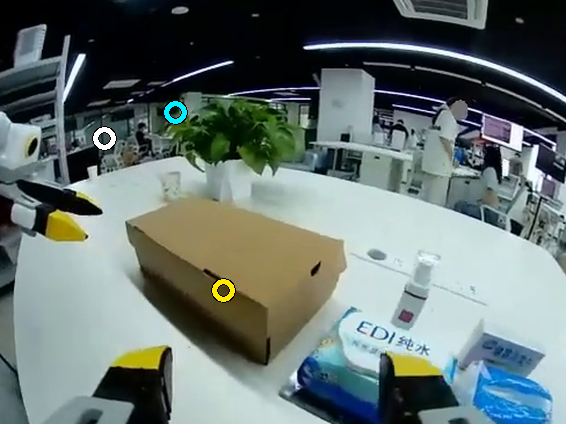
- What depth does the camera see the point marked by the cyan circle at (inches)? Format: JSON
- {"value_in": 240.0}
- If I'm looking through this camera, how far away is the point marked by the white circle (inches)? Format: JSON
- {"value_in": 202.0}
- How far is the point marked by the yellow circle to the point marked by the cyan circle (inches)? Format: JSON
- {"value_in": 284.8}
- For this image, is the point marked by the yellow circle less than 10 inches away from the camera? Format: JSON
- {"value": true}
